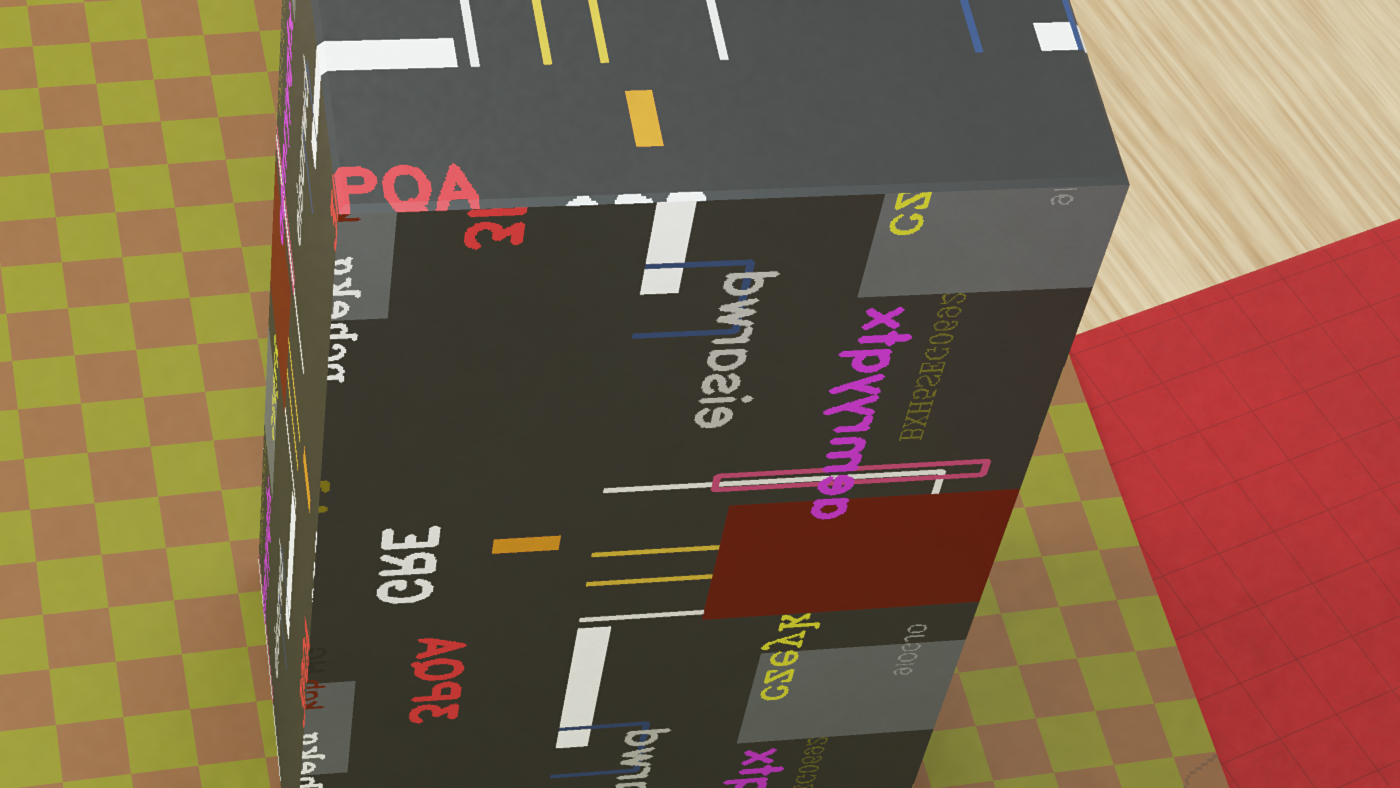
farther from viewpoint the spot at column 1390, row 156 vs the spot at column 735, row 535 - the spot at column 1390, row 156
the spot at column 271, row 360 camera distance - 483 millimeters
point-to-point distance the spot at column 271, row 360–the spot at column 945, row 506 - 112 millimeters
